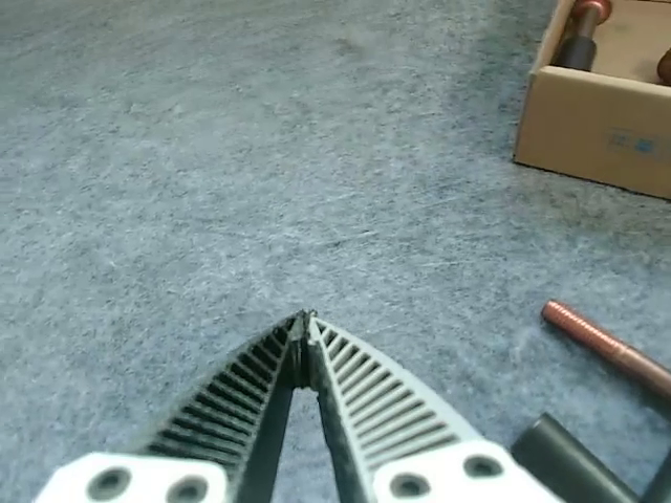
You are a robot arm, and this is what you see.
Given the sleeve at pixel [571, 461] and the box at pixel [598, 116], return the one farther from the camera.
box
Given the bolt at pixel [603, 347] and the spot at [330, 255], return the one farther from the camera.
spot at [330, 255]
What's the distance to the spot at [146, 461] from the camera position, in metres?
0.076
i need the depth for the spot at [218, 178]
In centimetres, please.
25.1
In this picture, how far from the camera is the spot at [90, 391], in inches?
7.8
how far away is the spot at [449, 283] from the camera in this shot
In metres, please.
0.196
